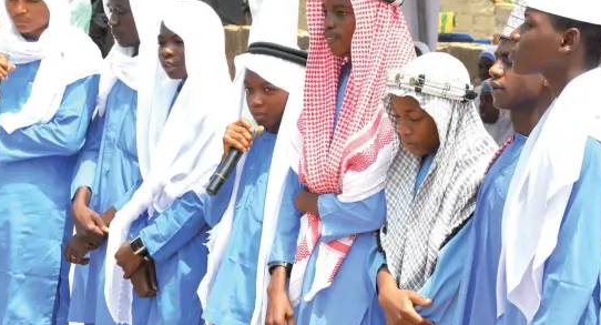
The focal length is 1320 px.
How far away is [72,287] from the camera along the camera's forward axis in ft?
19.6

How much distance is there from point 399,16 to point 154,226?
54.8 inches

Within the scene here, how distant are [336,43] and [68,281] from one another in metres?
2.25

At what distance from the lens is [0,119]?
602 centimetres

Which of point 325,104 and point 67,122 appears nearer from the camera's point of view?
point 325,104

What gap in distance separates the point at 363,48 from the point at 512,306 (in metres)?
1.22

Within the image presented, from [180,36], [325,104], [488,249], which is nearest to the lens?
[488,249]

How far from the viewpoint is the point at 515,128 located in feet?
12.5

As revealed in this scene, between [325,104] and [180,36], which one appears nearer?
[325,104]

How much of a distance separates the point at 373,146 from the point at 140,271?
1.41m

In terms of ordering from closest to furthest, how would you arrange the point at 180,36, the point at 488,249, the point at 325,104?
1. the point at 488,249
2. the point at 325,104
3. the point at 180,36

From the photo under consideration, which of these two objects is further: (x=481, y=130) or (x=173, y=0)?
(x=173, y=0)

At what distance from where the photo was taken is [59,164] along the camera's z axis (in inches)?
240

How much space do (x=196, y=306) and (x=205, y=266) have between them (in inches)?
6.6

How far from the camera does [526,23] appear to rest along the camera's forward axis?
3.54m

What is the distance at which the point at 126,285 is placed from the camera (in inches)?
217

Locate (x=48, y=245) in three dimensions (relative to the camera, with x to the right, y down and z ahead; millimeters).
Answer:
(-1156, 381, 6052)

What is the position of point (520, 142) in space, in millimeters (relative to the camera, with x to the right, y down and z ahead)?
(631, -57, 3769)

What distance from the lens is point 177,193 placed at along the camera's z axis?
5296 mm

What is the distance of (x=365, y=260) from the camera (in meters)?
4.36

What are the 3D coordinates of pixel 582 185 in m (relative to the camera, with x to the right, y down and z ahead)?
(0.71, 0.06, 3.29)

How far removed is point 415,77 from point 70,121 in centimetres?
241

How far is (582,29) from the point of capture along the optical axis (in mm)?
3458
